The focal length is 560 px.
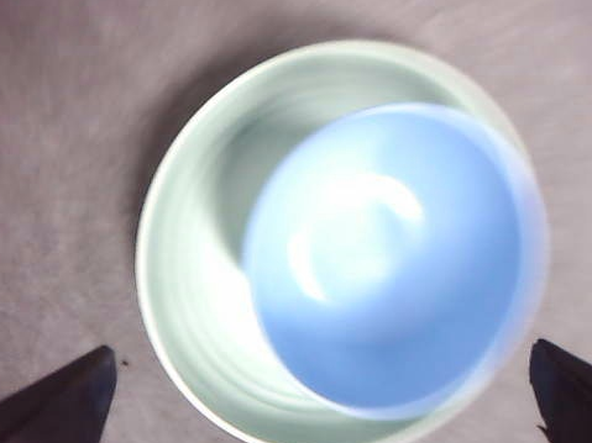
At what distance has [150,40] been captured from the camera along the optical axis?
0.266m

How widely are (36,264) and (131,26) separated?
0.118 m

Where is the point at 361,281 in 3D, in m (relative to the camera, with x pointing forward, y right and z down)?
(0.297, 0.035, 0.032)

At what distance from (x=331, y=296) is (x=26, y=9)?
0.638ft

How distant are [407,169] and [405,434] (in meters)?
0.141

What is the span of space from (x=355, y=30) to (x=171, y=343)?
0.591ft

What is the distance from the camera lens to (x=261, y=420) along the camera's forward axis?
0.920ft

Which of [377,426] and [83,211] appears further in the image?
[377,426]

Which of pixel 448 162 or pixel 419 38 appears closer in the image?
pixel 448 162

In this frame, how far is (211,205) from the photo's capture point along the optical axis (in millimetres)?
271

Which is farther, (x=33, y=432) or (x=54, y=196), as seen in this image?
(x=54, y=196)

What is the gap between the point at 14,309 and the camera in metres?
0.265

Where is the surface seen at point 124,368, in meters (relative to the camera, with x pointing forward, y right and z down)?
(0.279, -0.083, 0.072)

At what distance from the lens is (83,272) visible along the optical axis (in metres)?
0.270

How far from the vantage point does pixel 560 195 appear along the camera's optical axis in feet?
1.074

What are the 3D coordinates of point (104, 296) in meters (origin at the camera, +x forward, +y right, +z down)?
(0.273, -0.091, 0.036)

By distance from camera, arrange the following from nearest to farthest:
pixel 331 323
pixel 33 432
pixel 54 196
pixel 33 432 → pixel 54 196 → pixel 331 323

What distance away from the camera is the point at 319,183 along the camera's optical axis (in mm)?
285

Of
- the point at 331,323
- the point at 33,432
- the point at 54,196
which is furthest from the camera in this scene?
the point at 331,323

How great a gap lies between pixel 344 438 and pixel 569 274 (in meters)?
0.169

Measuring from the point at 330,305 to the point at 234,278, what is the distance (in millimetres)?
53

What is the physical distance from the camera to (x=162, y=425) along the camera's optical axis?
28.6cm

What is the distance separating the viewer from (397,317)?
28.9 cm
